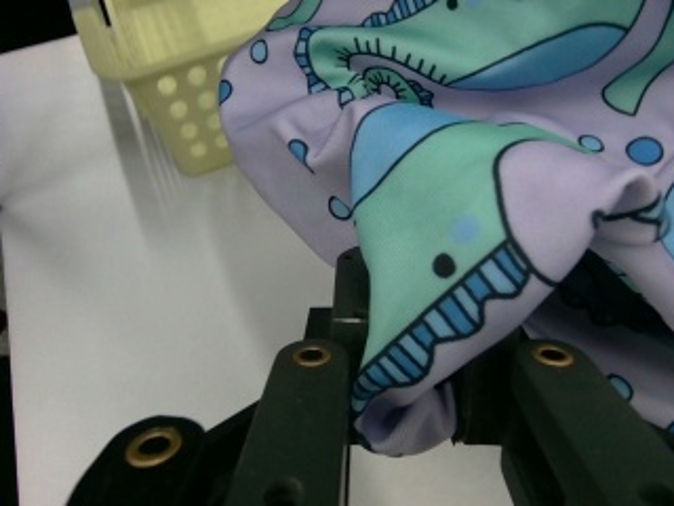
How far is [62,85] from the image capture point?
340 mm

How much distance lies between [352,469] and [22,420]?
0.15m

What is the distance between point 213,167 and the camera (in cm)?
28.2

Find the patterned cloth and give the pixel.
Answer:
(506, 159)

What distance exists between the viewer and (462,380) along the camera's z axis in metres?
0.08

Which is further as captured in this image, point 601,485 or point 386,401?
point 386,401

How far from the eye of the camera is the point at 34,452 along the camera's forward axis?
0.683 feet

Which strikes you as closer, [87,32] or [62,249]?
[87,32]

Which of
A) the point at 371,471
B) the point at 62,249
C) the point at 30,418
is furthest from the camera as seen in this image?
the point at 62,249

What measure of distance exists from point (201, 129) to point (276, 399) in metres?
0.22

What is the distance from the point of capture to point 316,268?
0.795 ft

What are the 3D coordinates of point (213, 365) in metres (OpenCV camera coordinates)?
(-0.058, 0.053, 0.221)

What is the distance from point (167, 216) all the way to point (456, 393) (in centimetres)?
22.9

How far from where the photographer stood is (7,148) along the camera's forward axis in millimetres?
311

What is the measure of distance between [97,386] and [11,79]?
26.1 cm

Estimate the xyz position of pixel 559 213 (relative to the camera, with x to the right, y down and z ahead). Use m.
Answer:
(0.032, -0.006, 0.064)

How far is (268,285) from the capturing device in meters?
0.24

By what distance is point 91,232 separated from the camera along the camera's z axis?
270 mm
